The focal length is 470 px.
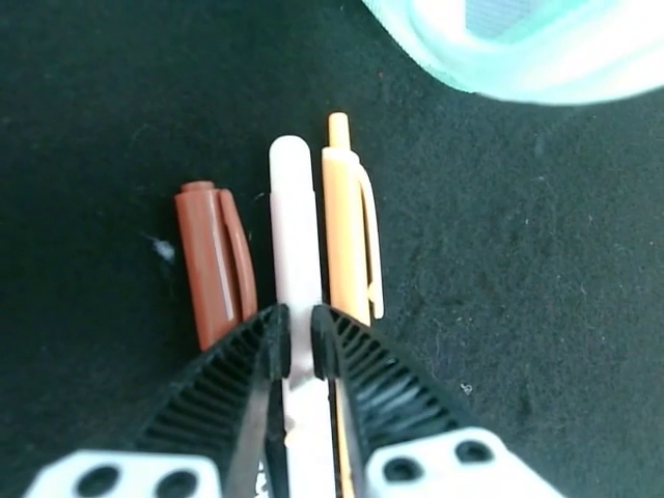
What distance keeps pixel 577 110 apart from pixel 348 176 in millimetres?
104

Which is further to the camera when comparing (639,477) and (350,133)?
(639,477)

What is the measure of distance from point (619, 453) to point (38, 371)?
206 millimetres

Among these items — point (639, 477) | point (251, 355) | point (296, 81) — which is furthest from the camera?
point (639, 477)

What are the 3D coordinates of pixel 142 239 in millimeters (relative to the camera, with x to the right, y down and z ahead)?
(-53, -3, 123)

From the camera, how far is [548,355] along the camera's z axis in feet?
0.57

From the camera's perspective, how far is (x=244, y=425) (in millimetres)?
92

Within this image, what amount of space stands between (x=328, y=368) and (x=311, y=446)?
2.9 centimetres

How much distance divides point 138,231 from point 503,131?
12.6 cm

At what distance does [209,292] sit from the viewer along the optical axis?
0.12 meters

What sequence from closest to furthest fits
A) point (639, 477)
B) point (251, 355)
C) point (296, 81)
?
point (251, 355), point (296, 81), point (639, 477)

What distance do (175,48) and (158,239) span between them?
0.170ft

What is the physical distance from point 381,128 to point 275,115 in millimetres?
34

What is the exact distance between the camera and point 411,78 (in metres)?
0.15

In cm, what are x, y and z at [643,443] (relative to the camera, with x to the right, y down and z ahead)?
(12.4, 8.0, 19.4)

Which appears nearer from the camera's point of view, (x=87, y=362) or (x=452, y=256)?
(x=87, y=362)

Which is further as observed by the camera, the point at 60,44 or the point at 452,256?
the point at 452,256

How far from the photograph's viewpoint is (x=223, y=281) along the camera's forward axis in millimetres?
124

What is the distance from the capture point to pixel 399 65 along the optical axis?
152 mm

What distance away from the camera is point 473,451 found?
0.266 feet

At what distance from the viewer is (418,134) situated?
0.509 feet

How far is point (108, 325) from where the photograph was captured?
0.12m

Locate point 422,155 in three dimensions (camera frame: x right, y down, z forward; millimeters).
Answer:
(26, -31, 156)
